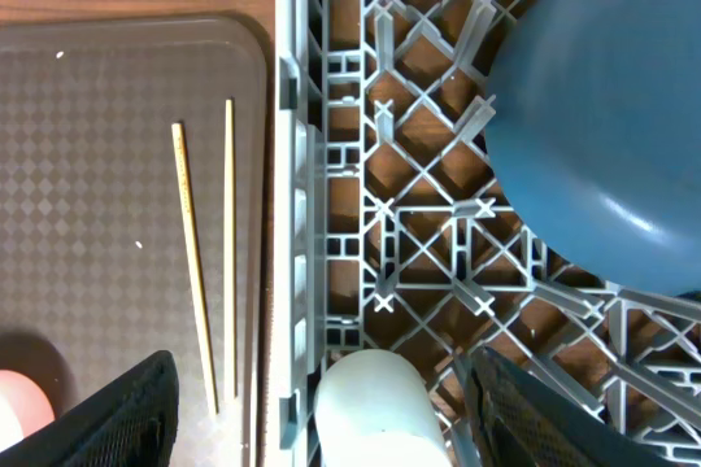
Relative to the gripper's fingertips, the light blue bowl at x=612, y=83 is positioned 14.1 centimetres right, 5.3 centimetres up and 14.0 centimetres forward.
